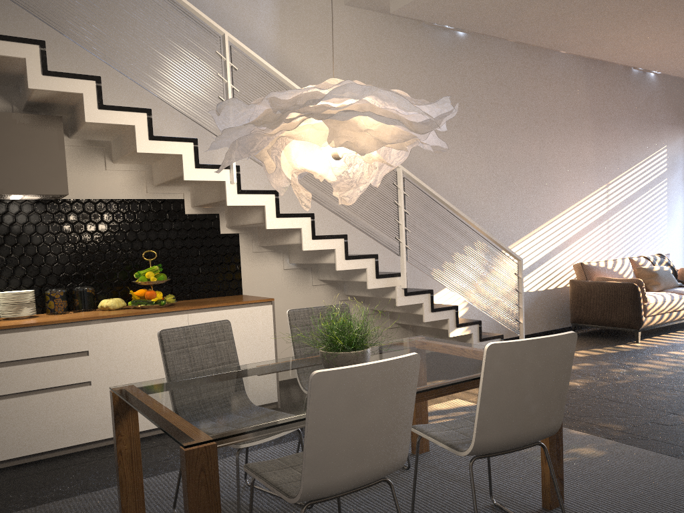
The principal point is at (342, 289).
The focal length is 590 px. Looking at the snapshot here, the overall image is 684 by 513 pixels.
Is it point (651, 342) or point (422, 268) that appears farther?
point (651, 342)

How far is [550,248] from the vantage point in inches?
294

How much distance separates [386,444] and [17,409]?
2757 mm

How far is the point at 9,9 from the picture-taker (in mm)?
4112

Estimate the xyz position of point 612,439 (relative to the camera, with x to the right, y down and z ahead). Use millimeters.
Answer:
(1679, 933, 3676)

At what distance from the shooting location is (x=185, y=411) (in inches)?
84.5

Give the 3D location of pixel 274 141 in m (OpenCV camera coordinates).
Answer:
(-0.27, -0.60, 2.39)

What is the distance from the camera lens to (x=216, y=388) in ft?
8.14

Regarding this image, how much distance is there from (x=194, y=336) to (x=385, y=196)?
232cm

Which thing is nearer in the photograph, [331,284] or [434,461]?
[434,461]

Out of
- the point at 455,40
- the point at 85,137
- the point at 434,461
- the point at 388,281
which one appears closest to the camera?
the point at 434,461

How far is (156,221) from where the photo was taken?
15.5 feet

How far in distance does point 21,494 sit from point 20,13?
10.6ft

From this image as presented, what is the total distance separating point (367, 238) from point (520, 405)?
149 inches

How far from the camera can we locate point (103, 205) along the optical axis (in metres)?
4.48

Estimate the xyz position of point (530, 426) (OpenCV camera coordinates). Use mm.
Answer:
(732, 533, 2295)

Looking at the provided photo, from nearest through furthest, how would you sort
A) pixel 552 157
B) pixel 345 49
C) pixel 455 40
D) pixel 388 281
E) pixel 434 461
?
pixel 434 461, pixel 388 281, pixel 345 49, pixel 455 40, pixel 552 157

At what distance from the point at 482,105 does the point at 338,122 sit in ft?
16.1

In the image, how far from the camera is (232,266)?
5.08 m

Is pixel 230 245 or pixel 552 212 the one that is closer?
pixel 230 245

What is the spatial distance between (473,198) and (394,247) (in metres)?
2.20

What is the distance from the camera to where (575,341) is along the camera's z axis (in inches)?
89.7

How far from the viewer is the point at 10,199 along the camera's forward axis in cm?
409
